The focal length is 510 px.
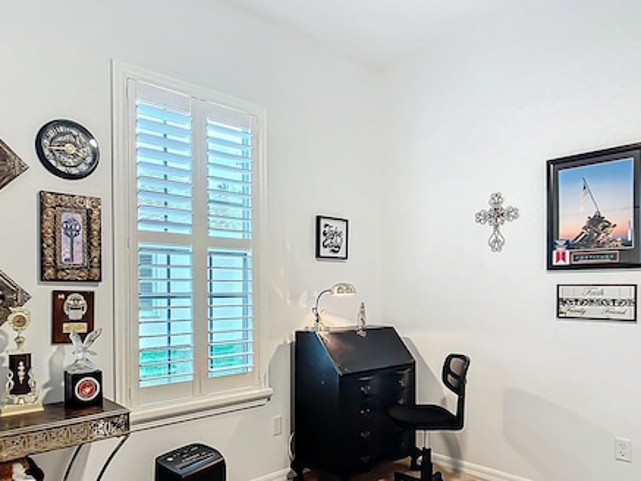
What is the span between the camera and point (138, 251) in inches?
108

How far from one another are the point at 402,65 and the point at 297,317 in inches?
86.8

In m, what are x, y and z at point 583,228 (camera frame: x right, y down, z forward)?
(1.58, -0.07, 3.14)

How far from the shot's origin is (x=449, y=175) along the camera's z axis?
3.85 metres

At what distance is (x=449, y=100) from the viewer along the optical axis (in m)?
3.89

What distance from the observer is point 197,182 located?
3022mm

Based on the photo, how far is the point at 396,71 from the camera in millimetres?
4236

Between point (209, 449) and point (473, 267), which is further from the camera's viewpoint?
point (473, 267)

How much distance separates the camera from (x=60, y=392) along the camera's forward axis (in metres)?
2.41

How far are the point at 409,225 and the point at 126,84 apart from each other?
90.7 inches

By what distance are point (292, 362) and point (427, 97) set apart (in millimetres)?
2268

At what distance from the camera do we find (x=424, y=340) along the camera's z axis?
3889 mm

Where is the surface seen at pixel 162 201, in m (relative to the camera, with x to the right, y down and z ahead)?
(-0.90, -0.22, 2.86)

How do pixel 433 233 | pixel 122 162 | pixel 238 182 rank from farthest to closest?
pixel 433 233 → pixel 238 182 → pixel 122 162

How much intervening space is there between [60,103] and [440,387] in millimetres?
3091

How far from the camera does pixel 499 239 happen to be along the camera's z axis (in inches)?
139

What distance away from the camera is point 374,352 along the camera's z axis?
11.1 ft

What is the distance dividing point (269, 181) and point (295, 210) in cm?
30

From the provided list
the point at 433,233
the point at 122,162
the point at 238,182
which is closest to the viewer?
the point at 122,162

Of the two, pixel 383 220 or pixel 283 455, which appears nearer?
pixel 283 455

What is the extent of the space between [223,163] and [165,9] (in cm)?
93

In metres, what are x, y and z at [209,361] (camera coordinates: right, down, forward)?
(-0.68, 0.74, 3.02)

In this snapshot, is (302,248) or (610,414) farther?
(302,248)
